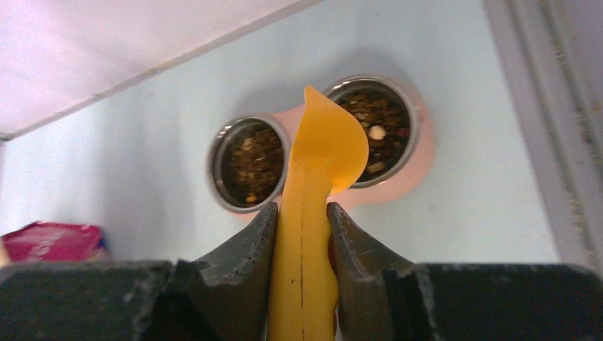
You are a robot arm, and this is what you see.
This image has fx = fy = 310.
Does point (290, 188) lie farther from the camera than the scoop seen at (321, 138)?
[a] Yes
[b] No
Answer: b
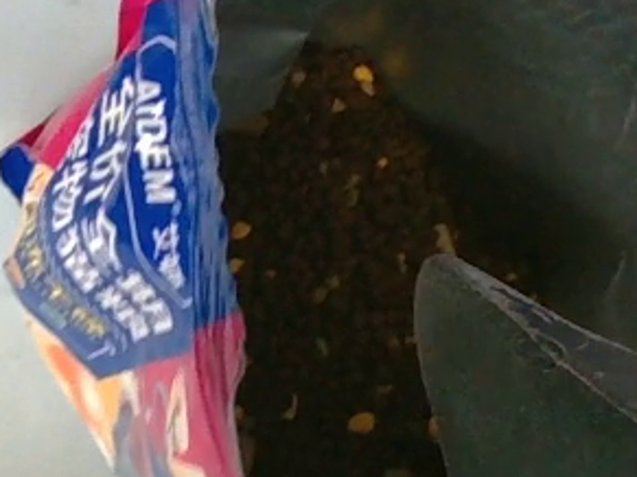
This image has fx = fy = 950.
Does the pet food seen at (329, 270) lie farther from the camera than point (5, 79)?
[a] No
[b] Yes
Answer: a
